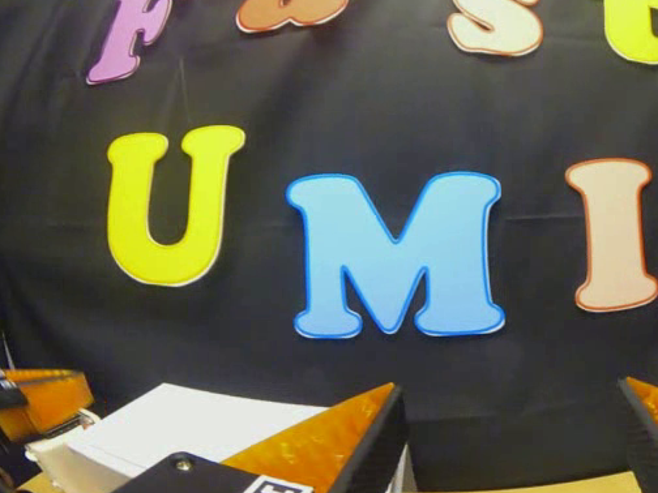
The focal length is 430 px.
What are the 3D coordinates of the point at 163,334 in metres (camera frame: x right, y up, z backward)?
(-0.331, -0.186, -0.743)

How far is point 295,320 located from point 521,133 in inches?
20.16

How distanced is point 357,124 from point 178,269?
42.1cm

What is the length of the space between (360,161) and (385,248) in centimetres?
16.2

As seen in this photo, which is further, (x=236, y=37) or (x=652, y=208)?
(x=236, y=37)

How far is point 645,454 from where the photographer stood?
0.281 feet

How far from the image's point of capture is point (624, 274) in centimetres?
56.7

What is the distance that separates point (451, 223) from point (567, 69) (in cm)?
38.2

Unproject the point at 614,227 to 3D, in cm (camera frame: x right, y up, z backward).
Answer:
(46.4, 3.0, -57.0)

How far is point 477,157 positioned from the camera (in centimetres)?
62.3

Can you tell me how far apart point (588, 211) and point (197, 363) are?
29.80 inches

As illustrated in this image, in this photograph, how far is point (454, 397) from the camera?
0.635 metres

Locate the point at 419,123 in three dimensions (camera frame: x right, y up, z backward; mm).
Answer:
(138, 225, -637)

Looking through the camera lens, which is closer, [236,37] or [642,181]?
[642,181]

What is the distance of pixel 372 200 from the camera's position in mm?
655

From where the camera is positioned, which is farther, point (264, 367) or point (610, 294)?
point (264, 367)

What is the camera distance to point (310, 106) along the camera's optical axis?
2.202 feet

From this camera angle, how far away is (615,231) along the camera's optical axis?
0.569 metres

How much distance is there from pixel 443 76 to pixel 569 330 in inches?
21.09

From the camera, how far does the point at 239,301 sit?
0.705m

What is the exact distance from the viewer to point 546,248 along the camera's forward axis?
0.600 meters
